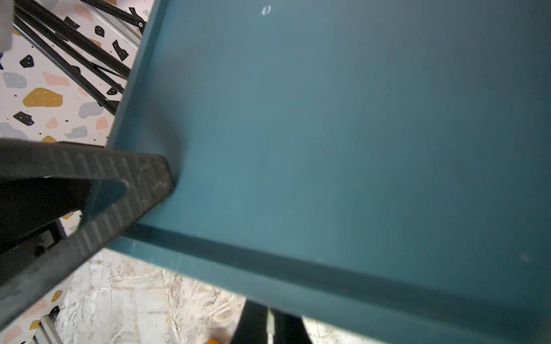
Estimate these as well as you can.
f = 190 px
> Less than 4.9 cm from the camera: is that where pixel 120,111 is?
Nope.
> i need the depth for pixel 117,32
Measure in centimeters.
52.5 cm.
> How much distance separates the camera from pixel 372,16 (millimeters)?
63 mm.
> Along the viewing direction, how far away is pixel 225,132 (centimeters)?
7.5 cm.
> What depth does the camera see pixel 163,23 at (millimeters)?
113 mm.
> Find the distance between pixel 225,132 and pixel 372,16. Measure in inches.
2.4 in.
